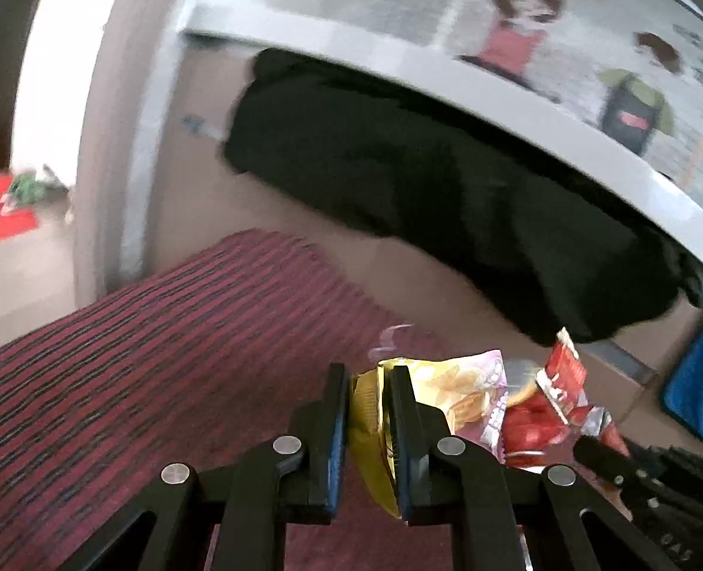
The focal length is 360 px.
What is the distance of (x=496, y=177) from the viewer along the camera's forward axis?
0.368 meters

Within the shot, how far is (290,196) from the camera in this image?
46.9 cm

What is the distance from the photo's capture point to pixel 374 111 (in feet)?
1.331

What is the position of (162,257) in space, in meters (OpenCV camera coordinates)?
(-0.396, -0.057, 0.686)

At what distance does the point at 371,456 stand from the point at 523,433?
281mm

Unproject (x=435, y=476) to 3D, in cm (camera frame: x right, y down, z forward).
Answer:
(1.8, 4.1, 6.9)

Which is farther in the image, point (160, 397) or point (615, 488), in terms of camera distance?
point (160, 397)

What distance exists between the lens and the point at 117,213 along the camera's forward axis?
597 millimetres

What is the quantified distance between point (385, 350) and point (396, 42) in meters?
0.367

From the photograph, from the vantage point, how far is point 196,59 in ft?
1.673

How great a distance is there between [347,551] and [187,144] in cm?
64.1

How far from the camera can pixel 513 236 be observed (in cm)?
35.4

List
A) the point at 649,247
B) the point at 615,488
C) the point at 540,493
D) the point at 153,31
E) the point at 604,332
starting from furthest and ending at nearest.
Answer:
the point at 153,31 > the point at 604,332 > the point at 649,247 > the point at 615,488 > the point at 540,493

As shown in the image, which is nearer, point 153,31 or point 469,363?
point 469,363

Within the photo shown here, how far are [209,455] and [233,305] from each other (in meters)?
0.179

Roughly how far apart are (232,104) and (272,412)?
0.468 meters

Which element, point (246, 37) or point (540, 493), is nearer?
point (540, 493)

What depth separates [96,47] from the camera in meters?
0.454

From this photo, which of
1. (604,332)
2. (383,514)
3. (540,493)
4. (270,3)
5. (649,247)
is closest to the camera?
(540,493)

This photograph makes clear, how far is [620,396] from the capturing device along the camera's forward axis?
388mm

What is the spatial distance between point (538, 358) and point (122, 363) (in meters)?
0.474

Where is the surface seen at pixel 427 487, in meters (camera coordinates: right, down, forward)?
(0.015, 0.041, 0.065)

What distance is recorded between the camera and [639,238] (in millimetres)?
310
